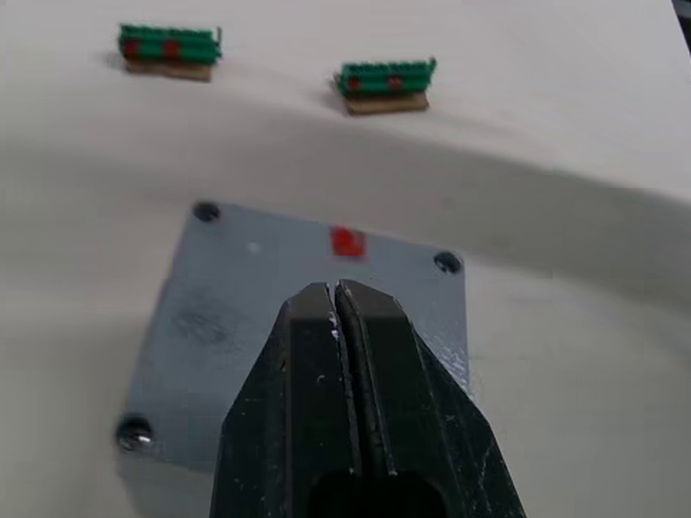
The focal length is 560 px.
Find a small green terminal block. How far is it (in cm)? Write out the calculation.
Position in the image: (391, 86)
Endpoints: (338, 89), (429, 85)
Apparent size = sqrt((429 - 338)^2 + (89 - 85)^2) = 91 px
Actual size: about 4.4 cm
Depth = focal length * actual size / apparent size = 560 * 4.4 / 91 = 27.1 cm
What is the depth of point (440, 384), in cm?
6.8
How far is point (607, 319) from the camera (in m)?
0.204
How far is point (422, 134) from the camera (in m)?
0.258
